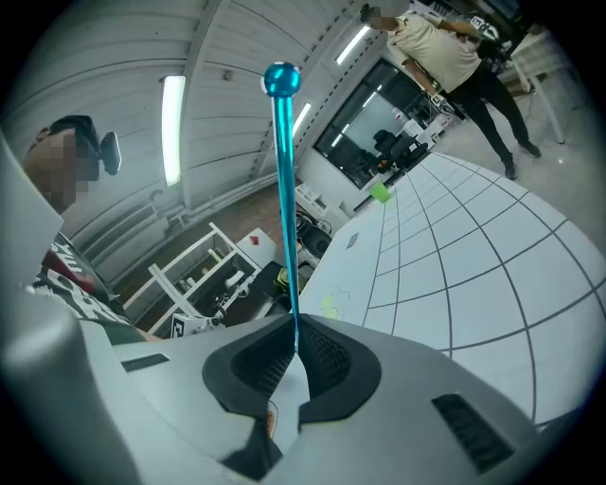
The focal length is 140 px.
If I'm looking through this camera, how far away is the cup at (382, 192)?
The cup at (382, 192) sits about 46.8 centimetres away.
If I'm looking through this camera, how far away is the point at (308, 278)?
The point at (308, 278) sits about 180.3 centimetres away.
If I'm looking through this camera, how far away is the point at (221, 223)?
The point at (221, 223) sits about 271.1 centimetres away.
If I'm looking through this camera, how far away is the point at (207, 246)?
The point at (207, 246) sits about 201.7 centimetres away.
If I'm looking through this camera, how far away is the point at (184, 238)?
The point at (184, 238) sits about 218.0 centimetres away.
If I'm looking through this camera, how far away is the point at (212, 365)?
The point at (212, 365) sits about 6.0 centimetres away.
